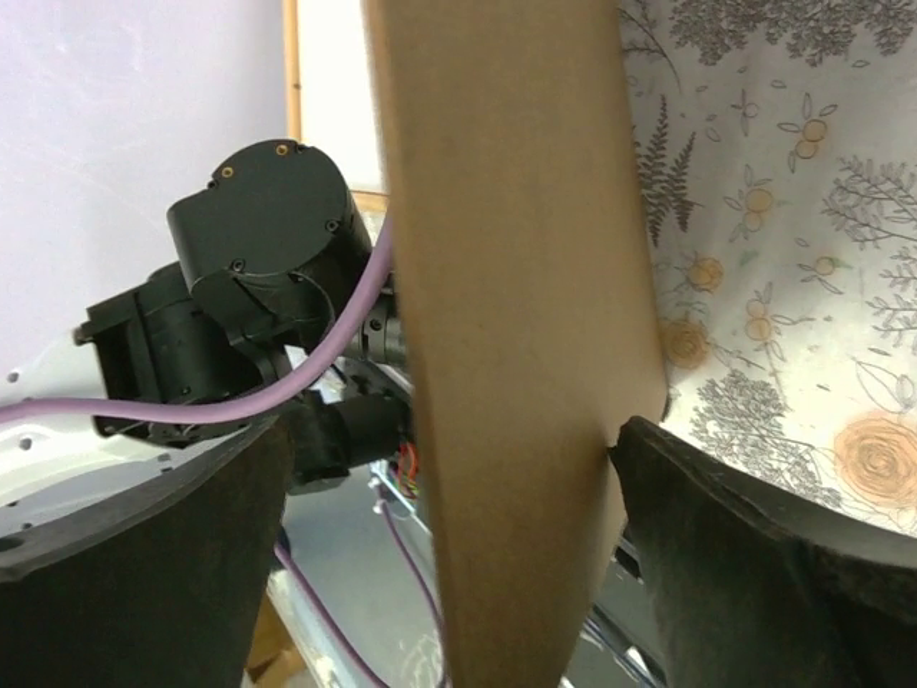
The range from the camera to the leaf-print cloth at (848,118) is 10 inches.
In the photo, the leaf-print cloth is found to the right of the gripper.
